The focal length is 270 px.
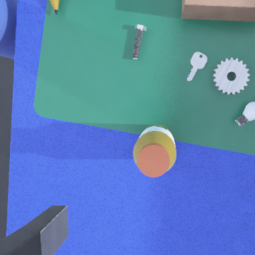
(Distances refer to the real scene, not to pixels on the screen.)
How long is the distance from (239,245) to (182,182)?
4.71 inches

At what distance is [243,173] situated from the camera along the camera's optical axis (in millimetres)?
337

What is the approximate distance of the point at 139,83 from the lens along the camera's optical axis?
13.46 inches

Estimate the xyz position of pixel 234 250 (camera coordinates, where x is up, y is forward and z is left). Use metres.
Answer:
(-0.169, 0.350, -0.147)

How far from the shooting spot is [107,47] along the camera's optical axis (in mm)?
343

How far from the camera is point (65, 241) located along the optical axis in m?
0.380

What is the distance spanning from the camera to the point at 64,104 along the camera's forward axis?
35.9cm

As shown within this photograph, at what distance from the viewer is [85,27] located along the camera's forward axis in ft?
1.127

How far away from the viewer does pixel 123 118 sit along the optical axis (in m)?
0.350

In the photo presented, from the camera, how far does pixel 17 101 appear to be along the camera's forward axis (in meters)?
0.367

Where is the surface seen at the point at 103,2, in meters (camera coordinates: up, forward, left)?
(0.156, 0.337, 0.029)

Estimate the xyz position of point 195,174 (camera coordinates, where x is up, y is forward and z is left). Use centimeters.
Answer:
(-6.2, 34.6, -9.0)

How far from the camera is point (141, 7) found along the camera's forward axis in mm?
331
